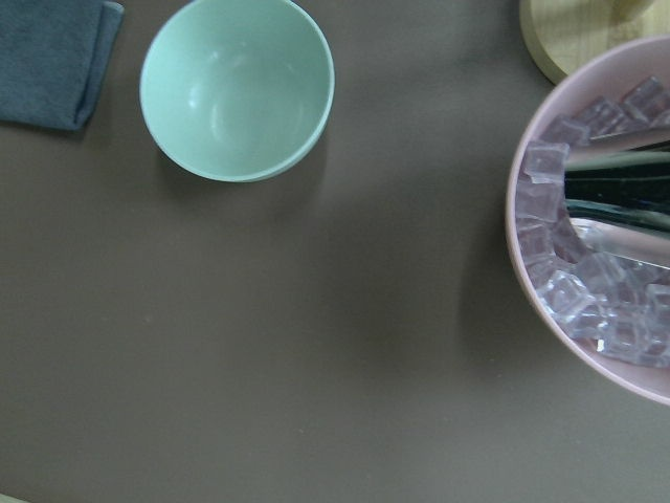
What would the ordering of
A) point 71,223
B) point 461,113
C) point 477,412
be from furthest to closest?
point 71,223, point 461,113, point 477,412

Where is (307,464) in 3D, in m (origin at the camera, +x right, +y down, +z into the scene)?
(-0.021, 0.155, 0.350)

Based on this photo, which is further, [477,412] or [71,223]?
[71,223]

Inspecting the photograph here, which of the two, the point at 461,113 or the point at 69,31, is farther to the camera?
the point at 69,31

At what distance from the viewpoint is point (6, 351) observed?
0.383 metres

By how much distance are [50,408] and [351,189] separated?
288 mm

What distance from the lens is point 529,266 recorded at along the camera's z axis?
0.292m

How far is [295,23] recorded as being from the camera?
1.100 feet

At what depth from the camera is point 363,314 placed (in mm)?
358

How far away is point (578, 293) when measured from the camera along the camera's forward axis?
0.278m

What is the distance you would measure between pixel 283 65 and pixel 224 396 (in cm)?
25.5

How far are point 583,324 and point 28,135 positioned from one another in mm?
443

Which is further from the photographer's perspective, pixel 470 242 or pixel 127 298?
pixel 127 298

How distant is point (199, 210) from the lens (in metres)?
0.380

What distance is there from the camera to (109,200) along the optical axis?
15.27 inches

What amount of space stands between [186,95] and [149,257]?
0.128m

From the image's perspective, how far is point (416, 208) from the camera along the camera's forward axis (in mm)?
362

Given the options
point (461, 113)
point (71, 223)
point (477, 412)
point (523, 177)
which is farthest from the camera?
point (71, 223)

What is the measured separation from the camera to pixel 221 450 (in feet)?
1.175

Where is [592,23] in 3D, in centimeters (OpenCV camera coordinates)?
(18.6, -16.5, 35.2)

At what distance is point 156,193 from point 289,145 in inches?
4.47

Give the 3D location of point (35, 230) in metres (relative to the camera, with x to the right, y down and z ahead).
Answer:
(-0.244, -0.016, 0.392)

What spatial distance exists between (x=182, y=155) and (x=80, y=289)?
141 millimetres
